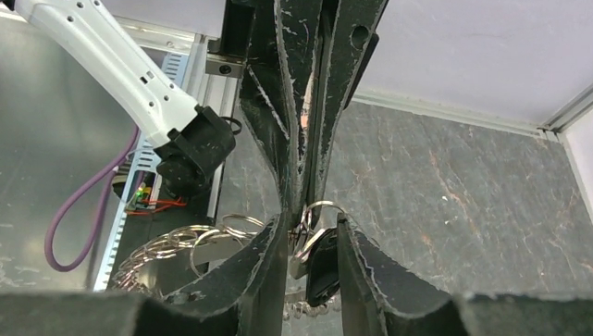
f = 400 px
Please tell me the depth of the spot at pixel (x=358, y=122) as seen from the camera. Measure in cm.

73.1 cm

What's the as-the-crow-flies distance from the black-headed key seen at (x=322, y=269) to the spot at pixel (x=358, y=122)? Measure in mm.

597 mm

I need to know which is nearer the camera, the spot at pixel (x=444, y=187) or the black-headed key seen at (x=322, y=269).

the black-headed key seen at (x=322, y=269)

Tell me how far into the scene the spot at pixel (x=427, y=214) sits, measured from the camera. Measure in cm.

66.2 cm

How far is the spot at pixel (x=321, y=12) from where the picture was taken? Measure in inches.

6.2 in

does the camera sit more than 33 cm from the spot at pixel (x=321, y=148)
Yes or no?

no

